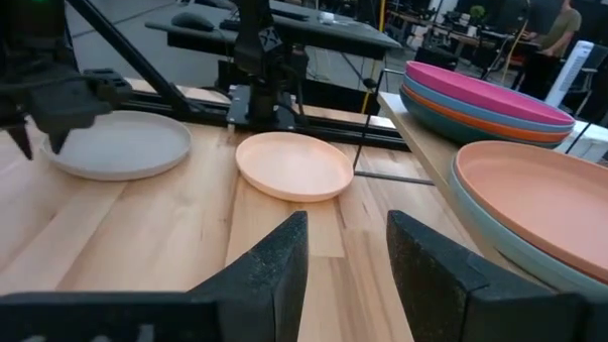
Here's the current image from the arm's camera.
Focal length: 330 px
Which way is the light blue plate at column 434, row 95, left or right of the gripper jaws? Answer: Looks like right.
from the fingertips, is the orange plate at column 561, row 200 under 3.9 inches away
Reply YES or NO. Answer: NO
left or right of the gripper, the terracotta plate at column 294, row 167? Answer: Left, judging by the image.
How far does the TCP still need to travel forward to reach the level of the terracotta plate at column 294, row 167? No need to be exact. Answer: Around 16 inches forward.
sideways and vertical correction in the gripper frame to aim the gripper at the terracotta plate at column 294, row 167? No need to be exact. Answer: It's 2 inches left and 5 inches down.
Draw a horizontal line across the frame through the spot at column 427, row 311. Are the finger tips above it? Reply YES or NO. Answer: YES.
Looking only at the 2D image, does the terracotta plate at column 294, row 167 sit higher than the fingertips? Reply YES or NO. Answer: YES.
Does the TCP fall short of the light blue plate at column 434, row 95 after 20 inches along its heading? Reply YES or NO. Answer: NO
